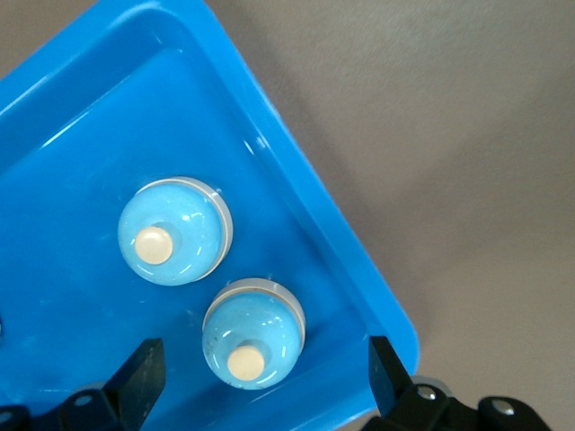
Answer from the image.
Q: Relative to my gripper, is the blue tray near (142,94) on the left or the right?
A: left
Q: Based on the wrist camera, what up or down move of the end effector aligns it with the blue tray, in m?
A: up 0.126
